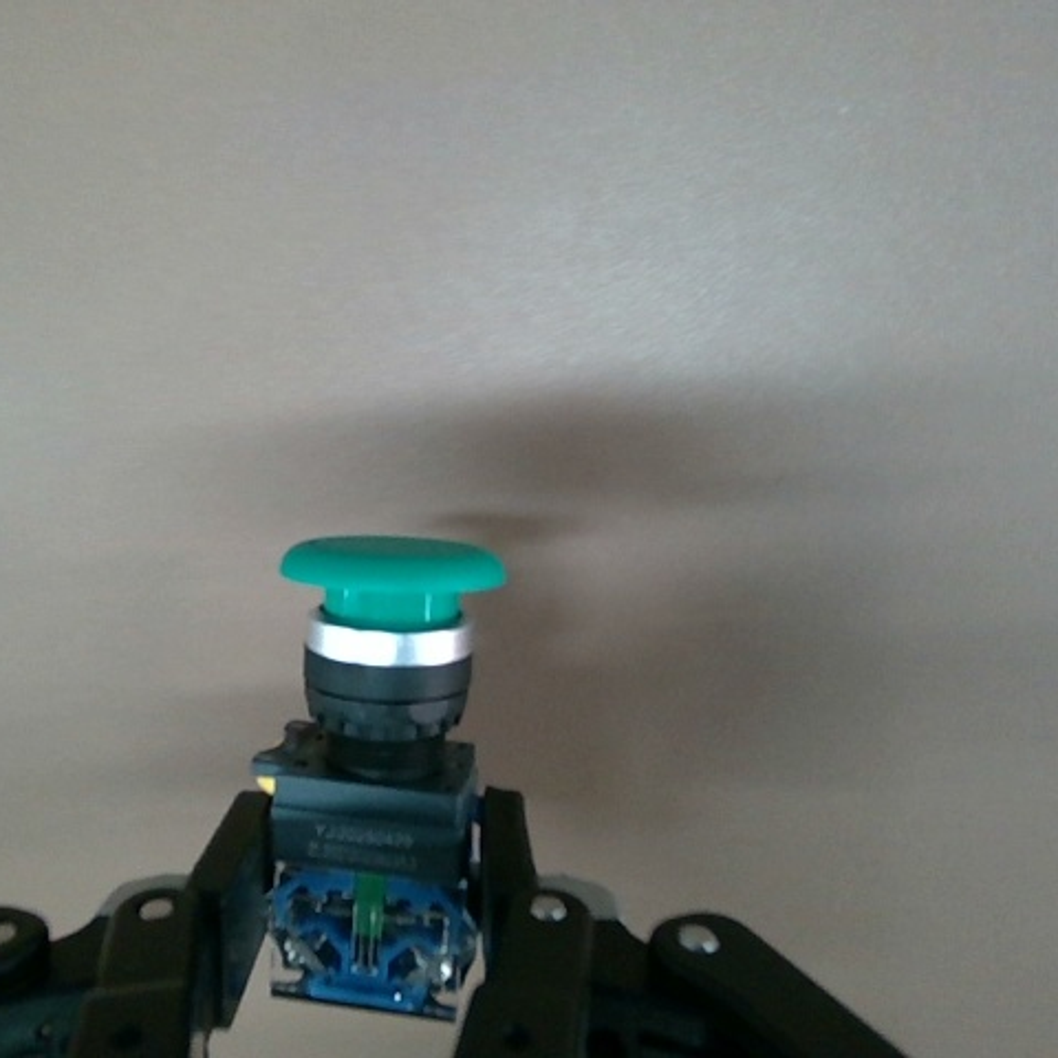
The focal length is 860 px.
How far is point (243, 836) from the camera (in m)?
0.14
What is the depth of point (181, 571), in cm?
24.3
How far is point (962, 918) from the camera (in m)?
0.22
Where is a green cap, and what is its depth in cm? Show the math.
Pixel: (389, 571)
Opposite edges: (300, 584), (501, 584)
Span in the image = 501 − 300 = 201 px
Real span ≈ 3.5 cm
Depth = focal length × real span / span in the image = 860 × 3.5 / 201 = 15.0 cm
